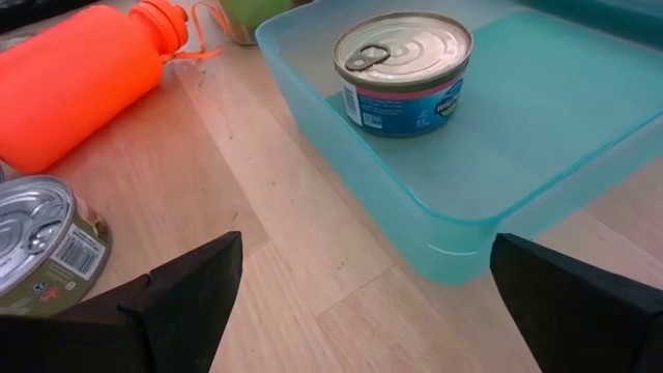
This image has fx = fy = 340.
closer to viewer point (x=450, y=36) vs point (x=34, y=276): point (x=34, y=276)
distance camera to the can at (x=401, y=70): 195 mm
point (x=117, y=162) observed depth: 254 mm
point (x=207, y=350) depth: 83 mm
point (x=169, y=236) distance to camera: 200 mm
